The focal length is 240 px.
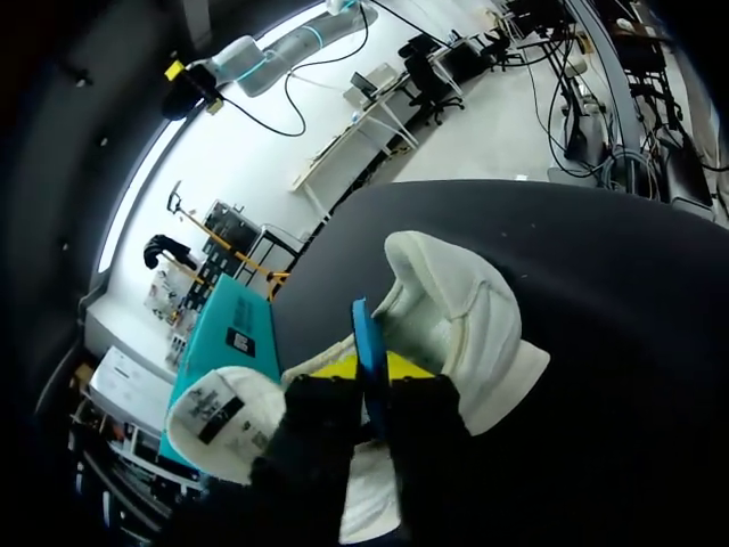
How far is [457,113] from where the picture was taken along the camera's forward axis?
2.454 meters

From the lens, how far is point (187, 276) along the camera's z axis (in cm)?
243.5

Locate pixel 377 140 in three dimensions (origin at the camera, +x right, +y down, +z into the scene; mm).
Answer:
(114, -1804, 3052)

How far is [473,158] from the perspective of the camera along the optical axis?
1.676 metres

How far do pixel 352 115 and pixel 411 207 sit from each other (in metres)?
3.015

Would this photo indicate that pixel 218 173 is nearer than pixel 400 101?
Yes

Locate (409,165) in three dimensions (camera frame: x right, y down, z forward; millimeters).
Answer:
(448, -1154, 2500)

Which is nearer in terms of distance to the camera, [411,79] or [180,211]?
[180,211]

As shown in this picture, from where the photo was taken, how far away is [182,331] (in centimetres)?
253.7

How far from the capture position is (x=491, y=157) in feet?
4.967

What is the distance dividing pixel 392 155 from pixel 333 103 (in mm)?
1129

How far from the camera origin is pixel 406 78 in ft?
8.040

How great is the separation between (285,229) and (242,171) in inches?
37.86

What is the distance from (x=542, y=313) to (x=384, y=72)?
3.753 metres

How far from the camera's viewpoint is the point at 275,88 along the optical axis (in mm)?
2284

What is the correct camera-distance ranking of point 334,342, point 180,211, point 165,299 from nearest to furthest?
point 334,342
point 180,211
point 165,299

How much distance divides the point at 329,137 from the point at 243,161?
3.745 ft

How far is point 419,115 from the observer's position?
9.925 feet

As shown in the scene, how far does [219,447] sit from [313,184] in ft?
10.446

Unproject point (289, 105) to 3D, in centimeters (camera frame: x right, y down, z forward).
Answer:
(-102.4, -209.7, 244.2)

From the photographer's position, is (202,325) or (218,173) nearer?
(202,325)

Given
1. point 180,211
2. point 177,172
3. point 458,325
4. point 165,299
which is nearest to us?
point 458,325

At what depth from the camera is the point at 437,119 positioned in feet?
8.671
